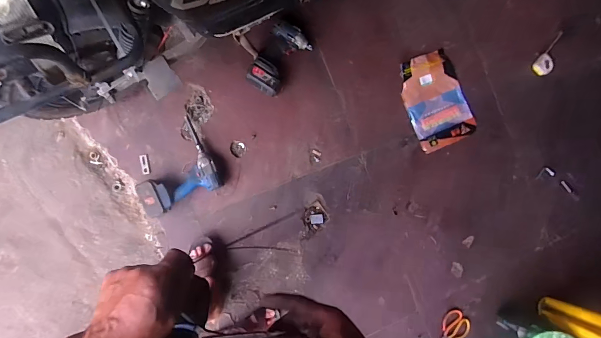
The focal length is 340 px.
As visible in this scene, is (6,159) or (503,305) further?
(503,305)

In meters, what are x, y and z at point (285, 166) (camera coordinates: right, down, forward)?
(-0.050, -0.007, 1.156)

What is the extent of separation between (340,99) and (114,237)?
2.920ft

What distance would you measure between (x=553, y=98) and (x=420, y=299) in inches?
35.49

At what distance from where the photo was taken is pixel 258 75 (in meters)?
1.071

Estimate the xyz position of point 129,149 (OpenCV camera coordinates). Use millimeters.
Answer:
(-547, -61, 1080)

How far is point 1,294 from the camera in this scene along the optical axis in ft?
3.595

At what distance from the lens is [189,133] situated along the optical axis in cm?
110.2

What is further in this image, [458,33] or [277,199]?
[458,33]

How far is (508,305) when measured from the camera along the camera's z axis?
3.981 ft

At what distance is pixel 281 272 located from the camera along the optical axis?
1.123m

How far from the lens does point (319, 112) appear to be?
3.813 ft

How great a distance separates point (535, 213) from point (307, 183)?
2.736ft

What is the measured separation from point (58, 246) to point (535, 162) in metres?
1.654

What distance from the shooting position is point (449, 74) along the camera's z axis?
1.225 meters

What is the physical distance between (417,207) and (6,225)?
4.507ft

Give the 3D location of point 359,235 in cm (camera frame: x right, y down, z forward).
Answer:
(20.3, 22.8, 116.6)

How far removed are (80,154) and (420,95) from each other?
116.2 cm

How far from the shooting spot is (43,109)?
856 millimetres

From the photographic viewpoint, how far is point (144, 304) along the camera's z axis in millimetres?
330
